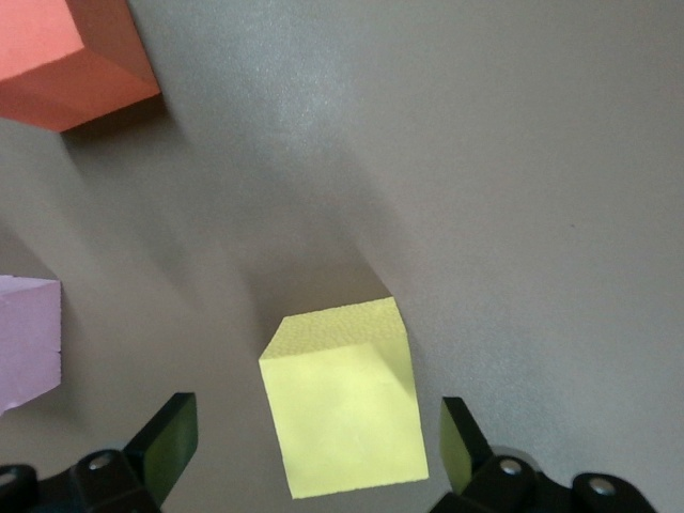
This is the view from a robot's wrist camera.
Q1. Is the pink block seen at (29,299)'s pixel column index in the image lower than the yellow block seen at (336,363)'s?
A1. Yes.

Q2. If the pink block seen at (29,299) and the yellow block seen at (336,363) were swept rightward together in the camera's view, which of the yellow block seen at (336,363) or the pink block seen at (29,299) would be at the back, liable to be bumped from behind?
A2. The pink block.

